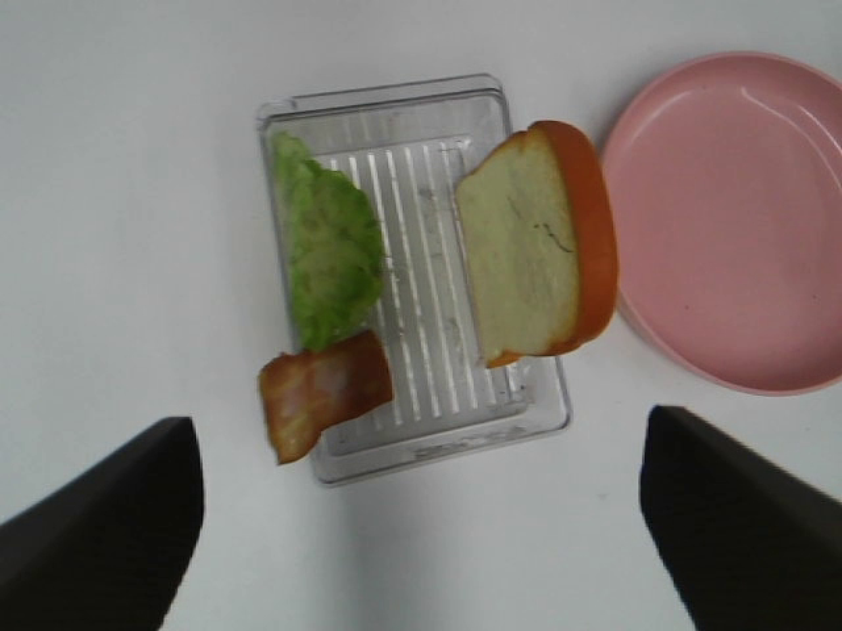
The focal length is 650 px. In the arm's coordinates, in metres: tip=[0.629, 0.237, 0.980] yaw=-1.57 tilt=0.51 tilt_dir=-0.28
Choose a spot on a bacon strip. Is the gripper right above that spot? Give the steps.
Bacon strip: at (294, 377)
Where the gripper would land: (343, 397)
Offset right in the image ~ -0.026 m
Offset up in the image ~ 0.011 m
Image right, in the arm's axes = (cos(yaw), sin(yaw)) = (cos(-1.57), sin(-1.57)) = (0.001, -1.000)
Image up, in the arm's axes = (-sin(yaw), cos(yaw)) = (1.000, 0.001)
Move = offset right * image right + offset up * image up = -0.026 * (0.001, -1.000) + 0.011 * (1.000, 0.001) = (0.011, 0.026) m
New position = tip + move = (0.629, 0.237) + (0.011, 0.026) = (0.640, 0.263) m
Distance to move = sqrt(0.011**2 + 0.026**2) = 0.028 m
Lined up (within 0.02 m)? 0.028 >= 0.02, so no
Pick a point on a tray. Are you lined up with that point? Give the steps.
Tray: at (408, 138)
Where the gripper would land: (343, 397)
Offset right in the image ~ 0.036 m
Offset up in the image ~ 0.154 m
Image right, in the arm's axes = (cos(yaw), sin(yaw)) = (cos(-1.57), sin(-1.57)) = (0.001, -1.000)
Image up, in the arm's axes = (-sin(yaw), cos(yaw)) = (1.000, 0.001)
Move = offset right * image right + offset up * image up = 0.036 * (0.001, -1.000) + 0.154 * (1.000, 0.001) = (0.154, -0.036) m
New position = tip + move = (0.629, 0.237) + (0.154, -0.036) = (0.783, 0.201) m
Distance to move = sqrt(0.154**2 + (-0.036)**2) = 0.158 m
Lined up (within 0.02 m)? 0.158 >= 0.02, so no
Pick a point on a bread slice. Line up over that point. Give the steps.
Bread slice: at (533, 204)
Where the gripper would land: (343, 397)
Offset right in the image ~ 0.075 m
Offset up in the image ~ 0.088 m
Image right, in the arm's axes = (cos(yaw), sin(yaw)) = (cos(-1.57), sin(-1.57)) = (0.001, -1.000)
Image up, in the arm's axes = (-sin(yaw), cos(yaw)) = (1.000, 0.001)
Move = offset right * image right + offset up * image up = 0.075 * (0.001, -1.000) + 0.088 * (1.000, 0.001) = (0.088, -0.075) m
New position = tip + move = (0.629, 0.237) + (0.088, -0.075) = (0.717, 0.162) m
Distance to move = sqrt(0.088**2 + (-0.075)**2) = 0.116 m
Lined up already (within 0.02 m)? 0.116 >= 0.02, so no
